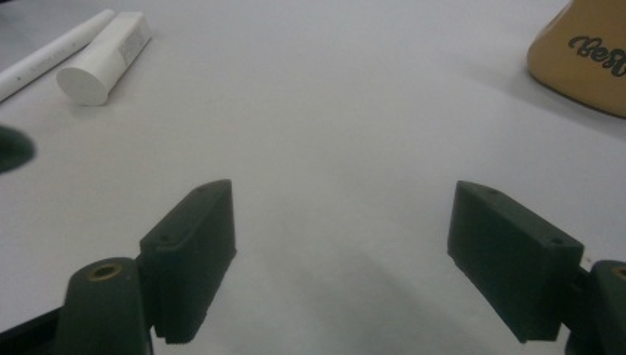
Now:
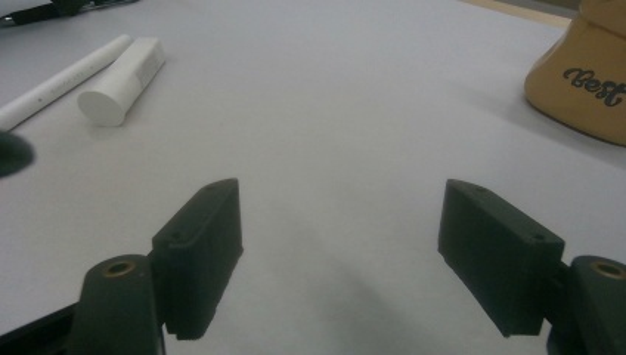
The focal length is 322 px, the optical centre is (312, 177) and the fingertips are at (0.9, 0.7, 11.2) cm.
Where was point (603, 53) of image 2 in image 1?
[612, 19]
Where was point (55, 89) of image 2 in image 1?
[35, 67]
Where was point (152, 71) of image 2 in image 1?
[137, 48]
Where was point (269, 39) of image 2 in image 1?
[260, 14]
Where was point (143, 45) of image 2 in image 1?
[127, 20]
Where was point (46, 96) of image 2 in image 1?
[25, 75]
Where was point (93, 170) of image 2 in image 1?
[76, 152]
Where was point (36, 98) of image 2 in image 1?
[14, 77]
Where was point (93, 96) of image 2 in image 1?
[74, 74]
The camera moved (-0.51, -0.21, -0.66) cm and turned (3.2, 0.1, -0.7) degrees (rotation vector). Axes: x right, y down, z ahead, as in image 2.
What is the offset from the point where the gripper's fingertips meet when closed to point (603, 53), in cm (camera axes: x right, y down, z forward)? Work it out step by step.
Same point in image 1: (612, 19)
Lens distortion: small
With the camera's turn undone = (612, 19) rotated by (-3.2, -0.1, 0.7) degrees = (605, 45)
Parallax in y = 45 - 53 = -8 px, too small to triangulate
Depth ~ 17.6 cm
Right of the camera = (x - centre x) * depth / focal length = (603 - 312) * 17.6 / 322 = 15.9 cm
Down from the camera = (y - centre y) * depth / focal length = (53 - 177) * 17.6 / 322 = -6.8 cm
From the fingertips = (right, down, depth) - fingertips = (15.9, -6.8, 17.6) - (0.9, 0.7, 11.2) = (15.0, -7.5, 6.4) cm
Would the fingertips close on that exact spot? no
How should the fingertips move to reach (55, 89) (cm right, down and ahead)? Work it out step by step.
Same point in image 1: (35, 67)
Lens distortion: small
With the camera's turn undone = (35, 67) rotated by (-3.2, -0.1, 0.7) degrees = (40, 83)
Parallax in x = 40 - 55 = -15 px
Pixels from centre = 40 - 312 = -272 px
Depth = (focal length * move right - pixels from centre * move ahead) / parallax = (322 * (-0.51) - (-272) * (-0.66)) / (-15) = (-164.22 - 179.52) / (-15) = -343.74 / (-15) = 22.9 cm
Right of the camera ~ -18.5 cm
Down from the camera ~ -6.3 cm
From the fingertips = (right, down, depth) - fingertips = (-18.5, -6.3, 22.9) - (0.9, 0.7, 11.2) = (-19.4, -7.0, 11.7) cm
Would the fingertips close on that exact spot? no
